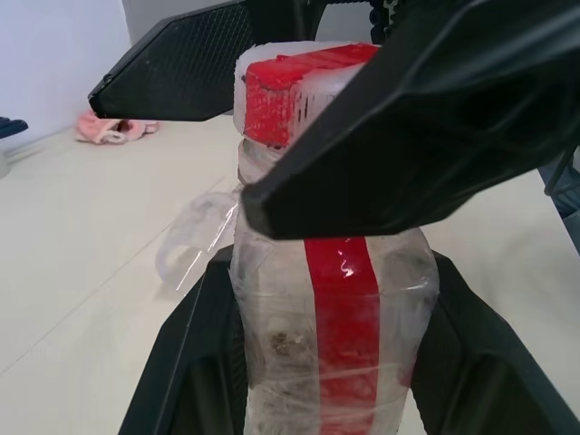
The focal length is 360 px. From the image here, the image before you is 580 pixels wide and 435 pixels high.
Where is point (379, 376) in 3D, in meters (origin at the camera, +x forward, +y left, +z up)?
(0.068, -0.017, -0.030)

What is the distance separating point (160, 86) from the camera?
86 millimetres

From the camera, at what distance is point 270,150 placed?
0.063 meters

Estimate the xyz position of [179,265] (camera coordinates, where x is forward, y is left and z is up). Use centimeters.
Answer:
(27.4, 8.4, -3.5)

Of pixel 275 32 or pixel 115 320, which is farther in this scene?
pixel 115 320

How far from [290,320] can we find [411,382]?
31mm

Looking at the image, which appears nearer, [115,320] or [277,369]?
[277,369]

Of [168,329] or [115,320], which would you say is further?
[115,320]

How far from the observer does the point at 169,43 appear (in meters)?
0.084

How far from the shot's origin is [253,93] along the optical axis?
6.2 cm

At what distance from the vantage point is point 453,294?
0.213ft

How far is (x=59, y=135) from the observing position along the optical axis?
640 millimetres

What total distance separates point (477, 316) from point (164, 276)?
251 mm

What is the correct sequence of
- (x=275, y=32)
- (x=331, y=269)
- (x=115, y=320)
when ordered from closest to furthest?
1. (x=331, y=269)
2. (x=275, y=32)
3. (x=115, y=320)

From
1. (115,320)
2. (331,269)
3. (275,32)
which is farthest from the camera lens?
(115,320)

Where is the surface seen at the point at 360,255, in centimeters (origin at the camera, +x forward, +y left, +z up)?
(6.2, -1.2, -0.6)

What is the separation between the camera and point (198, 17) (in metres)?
0.087

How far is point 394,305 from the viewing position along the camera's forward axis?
61 mm

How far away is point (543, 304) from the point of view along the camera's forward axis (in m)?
0.269

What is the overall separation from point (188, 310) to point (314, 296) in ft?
0.077

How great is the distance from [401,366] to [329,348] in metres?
0.015
